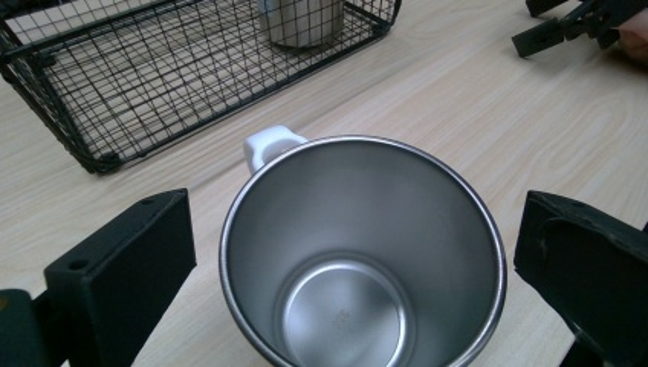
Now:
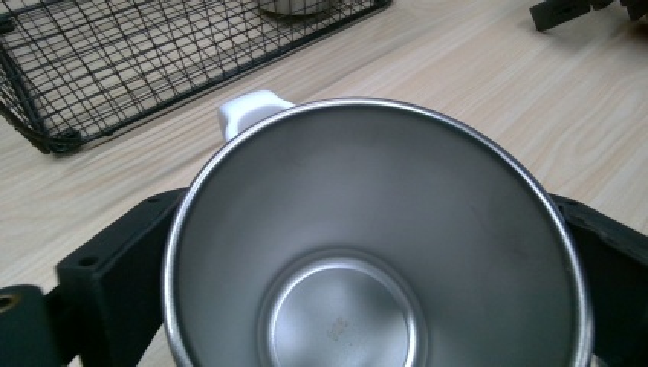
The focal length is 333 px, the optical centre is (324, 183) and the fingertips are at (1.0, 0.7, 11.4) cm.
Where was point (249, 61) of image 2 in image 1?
[262, 90]
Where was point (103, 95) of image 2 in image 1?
[137, 121]
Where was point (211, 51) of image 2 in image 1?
[229, 81]
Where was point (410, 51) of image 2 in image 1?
[404, 77]
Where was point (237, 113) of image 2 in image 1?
[260, 145]
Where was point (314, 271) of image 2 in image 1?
[321, 270]
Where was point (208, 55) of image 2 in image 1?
[227, 86]
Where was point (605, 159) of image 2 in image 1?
[576, 174]
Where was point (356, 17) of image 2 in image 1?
[356, 47]
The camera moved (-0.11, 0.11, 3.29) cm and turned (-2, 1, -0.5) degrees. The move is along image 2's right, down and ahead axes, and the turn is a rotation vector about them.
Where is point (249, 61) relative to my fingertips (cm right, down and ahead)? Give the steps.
In image 1: (262, 90)
Lens distortion: small
Without the rotation = (262, 90) rotated by (2, -1, 0.5) degrees = (256, 76)
Disparity in y = 76 − 61 = 15 px
Pixels from centre = 76 − 183 = -107 px
Depth = (focal length × move down − pixels from centre × move ahead) / disparity = (333 × 0.11 − (-107) × 3.29) / 15 = (36.63 − (-352.03)) / 15 = 388.66 / 15 = 25.9 cm
Right of the camera = (x − centre x) × depth / focal length = (249 − 324) × 25.9 / 333 = -5.8 cm
Down from the camera = (y − centre y) × depth / focal length = (61 − 183) × 25.9 / 333 = -9.5 cm
From the fingertips = (right, down, depth) − fingertips = (-5.8, -9.5, 25.9) − (1.0, 0.7, 11.4) = (-6.8, -10.2, 14.5) cm
Between the fingers? no
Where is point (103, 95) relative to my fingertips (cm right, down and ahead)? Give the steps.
In image 1: (137, 121)
Lens distortion: small
Without the rotation = (137, 121) rotated by (2, -1, 0.5) degrees = (128, 107)
Disparity in x = 128 − 103 = 25 px
Pixels from centre = 128 − 324 = -196 px
Depth = (focal length × move right − pixels from centre × move ahead) / disparity = (333 × (-0.11) − (-196) × 3.29) / 25 = (-36.63 − (-644.84)) / 25 = 608.21 / 25 = 24.3 cm
Right of the camera ≈ -16.3 cm
Down from the camera ≈ -6.5 cm
From the fingertips = (right, down, depth) − fingertips = (-16.3, -6.5, 24.3) − (1.0, 0.7, 11.4) = (-17.3, -7.2, 12.9) cm
Between the fingers? no
